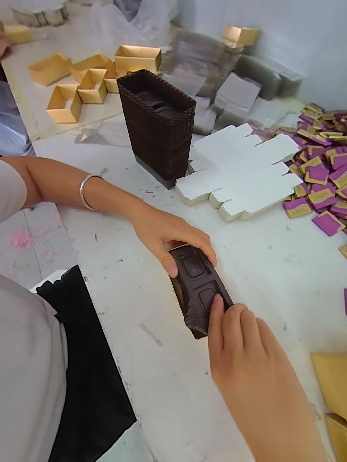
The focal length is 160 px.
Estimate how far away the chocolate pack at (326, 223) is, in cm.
28.8
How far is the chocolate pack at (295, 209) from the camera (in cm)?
30.0
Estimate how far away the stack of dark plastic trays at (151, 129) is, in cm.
28.1
